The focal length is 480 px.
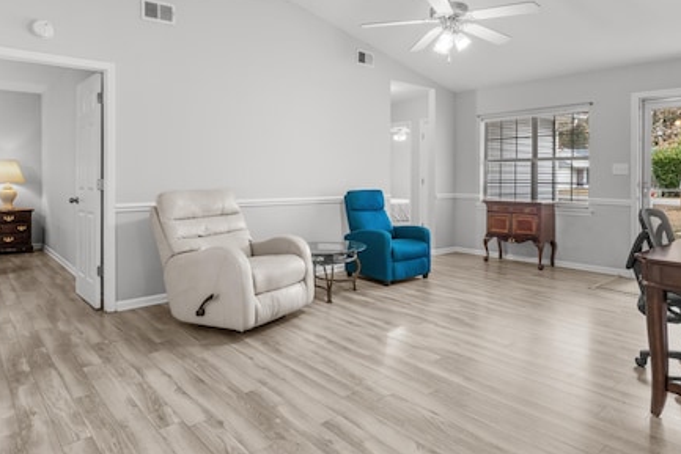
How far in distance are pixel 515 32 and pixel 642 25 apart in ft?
3.67

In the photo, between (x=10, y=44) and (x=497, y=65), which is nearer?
(x=10, y=44)

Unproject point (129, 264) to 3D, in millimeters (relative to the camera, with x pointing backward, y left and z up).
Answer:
(-4167, 1756, -303)

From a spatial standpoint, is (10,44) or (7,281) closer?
(10,44)

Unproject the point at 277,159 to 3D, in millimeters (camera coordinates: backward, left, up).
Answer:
(-4911, 633, 699)

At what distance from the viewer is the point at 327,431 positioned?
7.24 feet

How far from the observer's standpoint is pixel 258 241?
455 cm

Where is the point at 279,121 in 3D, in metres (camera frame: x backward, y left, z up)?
(-4.87, 0.62, 1.08)

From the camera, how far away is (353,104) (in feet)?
17.9

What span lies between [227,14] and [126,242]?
226 centimetres

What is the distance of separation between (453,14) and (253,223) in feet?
8.96

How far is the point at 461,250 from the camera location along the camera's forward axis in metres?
6.91

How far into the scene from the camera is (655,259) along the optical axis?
2.12 metres

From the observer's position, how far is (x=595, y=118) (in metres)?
5.32

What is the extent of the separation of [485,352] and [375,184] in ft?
9.89

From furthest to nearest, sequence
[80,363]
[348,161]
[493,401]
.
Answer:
[348,161]
[80,363]
[493,401]

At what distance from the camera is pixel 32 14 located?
353cm

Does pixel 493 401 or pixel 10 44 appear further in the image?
pixel 10 44

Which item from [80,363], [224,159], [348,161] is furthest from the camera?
[348,161]

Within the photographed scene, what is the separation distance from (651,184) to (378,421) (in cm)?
447

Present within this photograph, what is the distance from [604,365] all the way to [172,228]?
3095 mm

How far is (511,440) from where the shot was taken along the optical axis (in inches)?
82.8

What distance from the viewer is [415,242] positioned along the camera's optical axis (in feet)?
16.9
